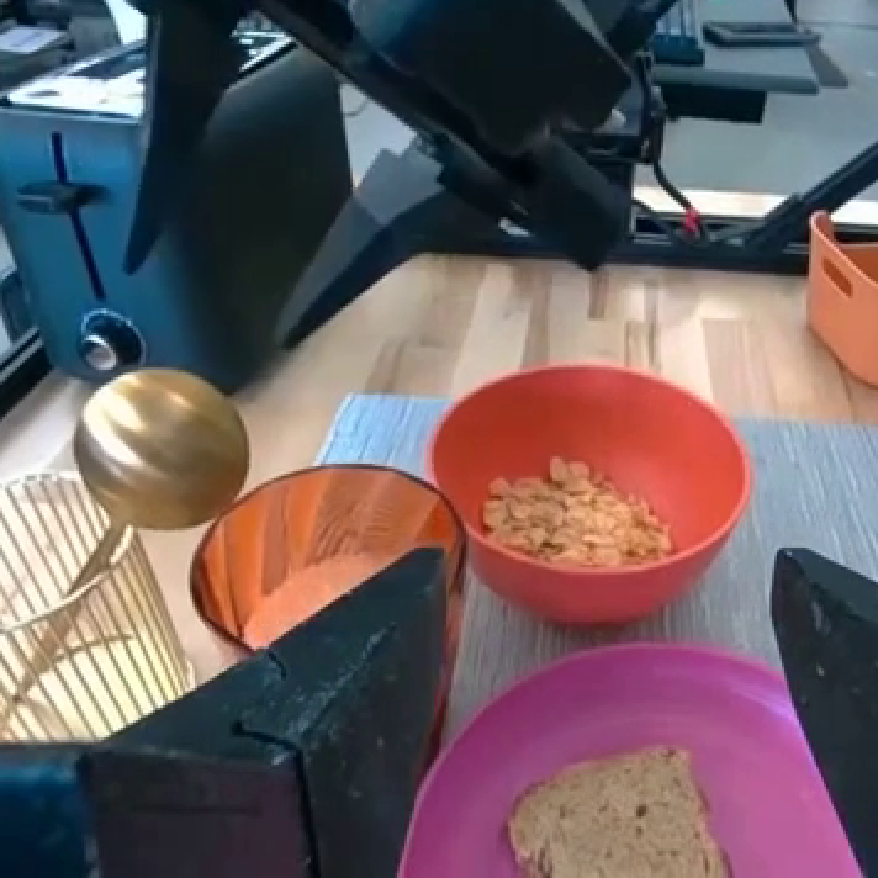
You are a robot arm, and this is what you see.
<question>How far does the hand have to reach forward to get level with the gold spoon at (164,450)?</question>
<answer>0.132 m</answer>
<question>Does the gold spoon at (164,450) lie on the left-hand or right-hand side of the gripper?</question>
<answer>left</answer>
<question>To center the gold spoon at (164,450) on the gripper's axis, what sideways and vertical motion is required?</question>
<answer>left by 0.126 m / down by 0.031 m</answer>
